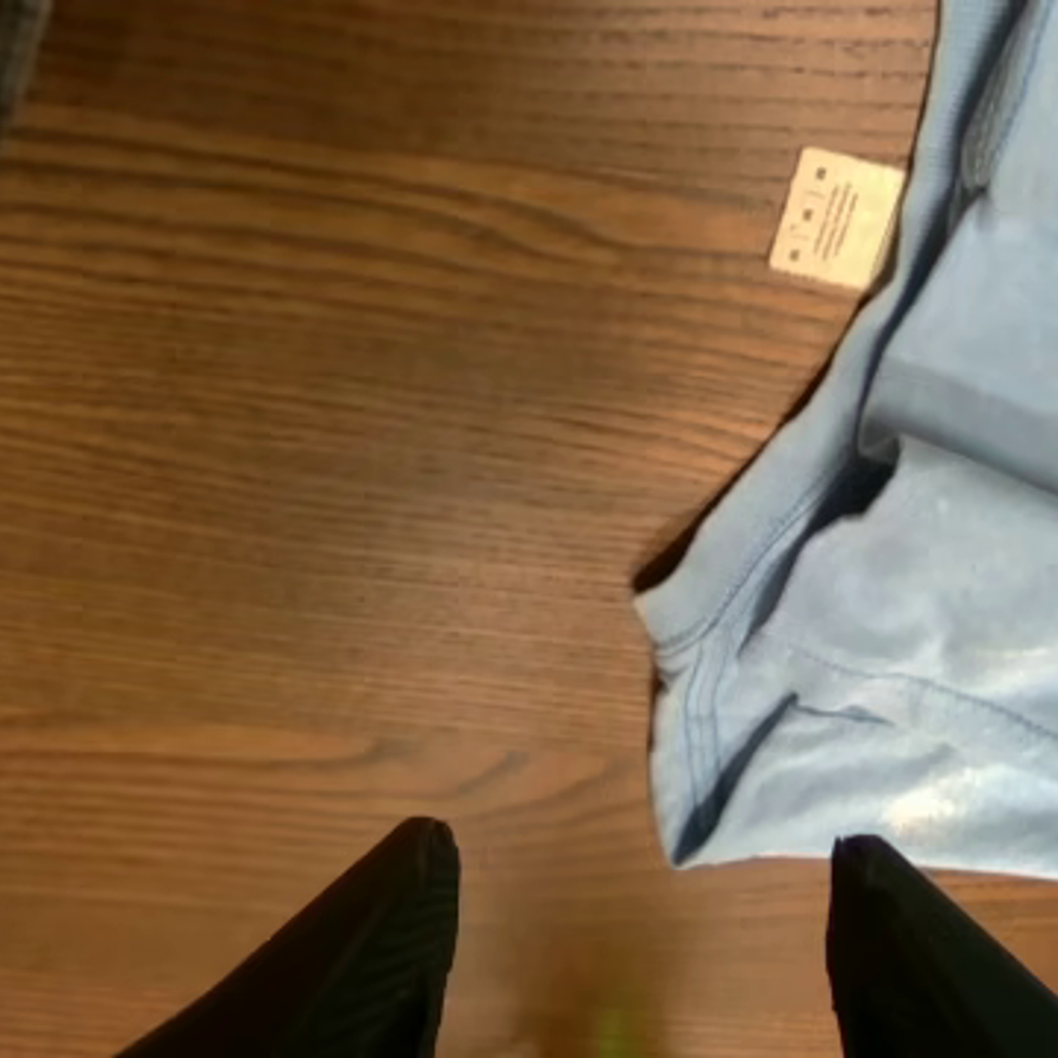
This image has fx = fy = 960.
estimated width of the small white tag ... 0.9 inches
